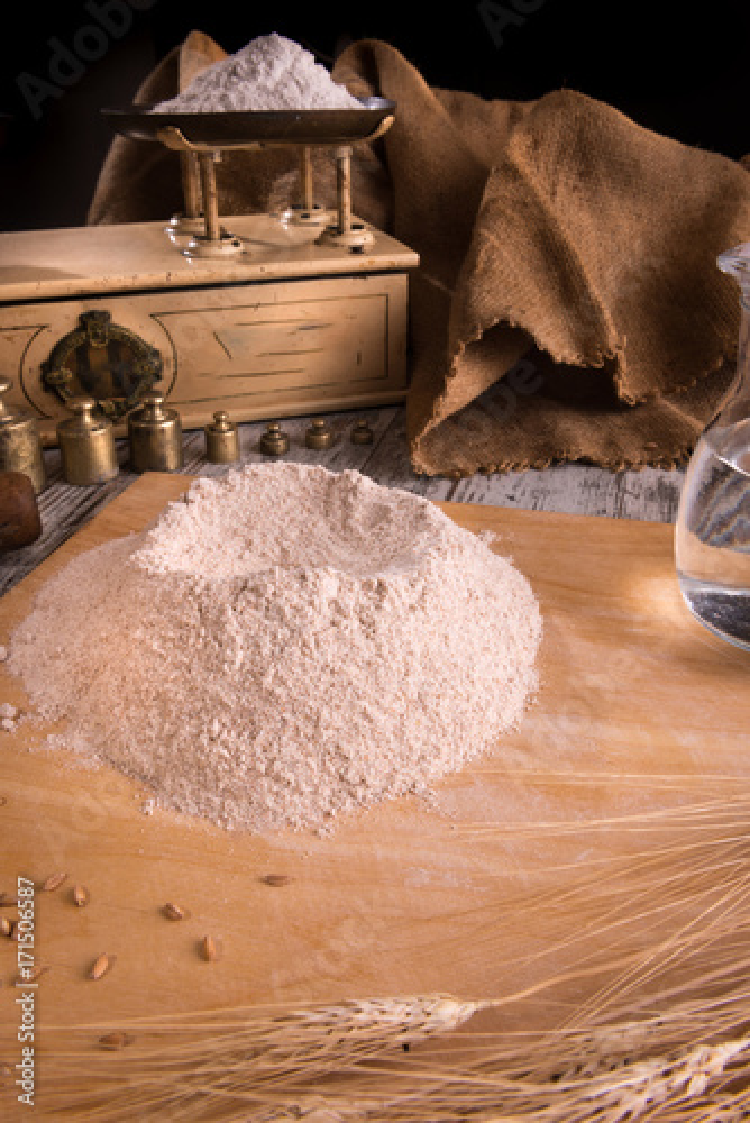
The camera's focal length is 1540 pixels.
Is the small brass weight at 86,443 at less than 200 centimetres from the camera? yes
Given point 501,957 and point 703,609, return the one closer to the camera. Point 501,957 is closest.
Looking at this photo, what's the depth of point 609,189? (in cm) 103.8 centimetres or so.
